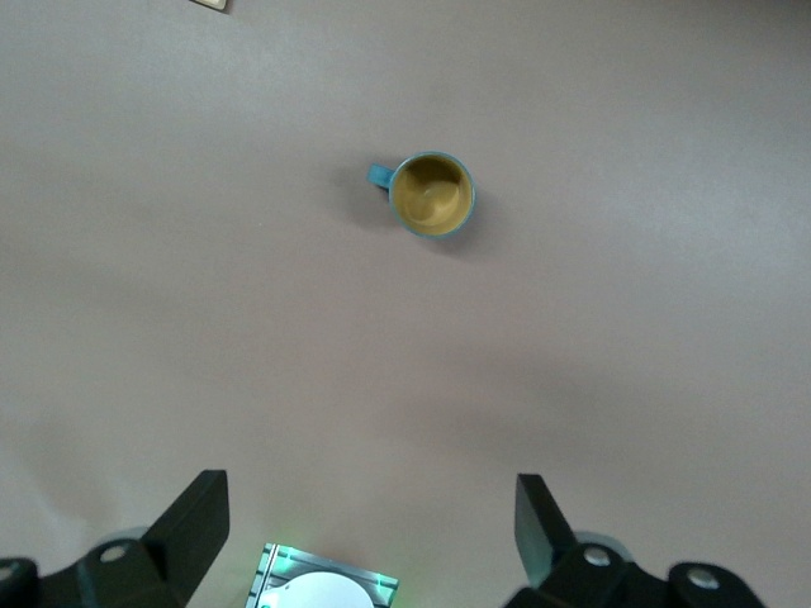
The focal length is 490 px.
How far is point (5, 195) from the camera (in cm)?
56.2
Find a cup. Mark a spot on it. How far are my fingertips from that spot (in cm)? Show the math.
Where the fingertips would meet: pixel (376, 484), depth: about 16.4 cm
Cup: pixel (432, 190), depth: about 52.9 cm
Ahead = object depth - fingertip depth = 52.9 - 16.4 = 36.5 cm
Right of the fingertips: about 3.7 cm
Down from the fingertips: about -18.4 cm
Total distance = sqrt(ahead^2 + right^2 + down^2) = sqrt(36.5^2 + 3.7^2 + (-18.4)^2) = 41.0 cm
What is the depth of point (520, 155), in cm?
55.0
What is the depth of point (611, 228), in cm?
56.9
